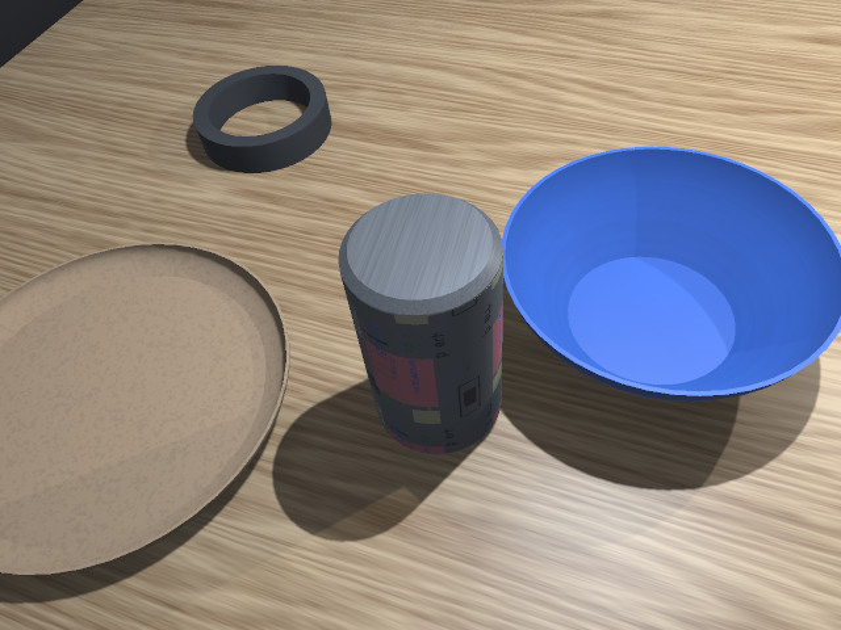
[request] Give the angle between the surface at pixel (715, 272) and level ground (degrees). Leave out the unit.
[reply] 46
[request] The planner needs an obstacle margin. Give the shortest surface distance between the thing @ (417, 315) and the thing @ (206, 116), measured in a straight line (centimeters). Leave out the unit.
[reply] 19.4
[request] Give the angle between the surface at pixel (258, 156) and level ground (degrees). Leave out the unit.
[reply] 90
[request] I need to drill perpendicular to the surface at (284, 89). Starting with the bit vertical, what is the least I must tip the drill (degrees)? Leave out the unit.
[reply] 90
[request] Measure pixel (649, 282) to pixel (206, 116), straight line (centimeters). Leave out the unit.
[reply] 33.2
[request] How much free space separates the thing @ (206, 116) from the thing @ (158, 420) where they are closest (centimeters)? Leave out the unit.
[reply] 8.9
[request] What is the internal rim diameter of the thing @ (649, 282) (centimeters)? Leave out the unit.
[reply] 16.1
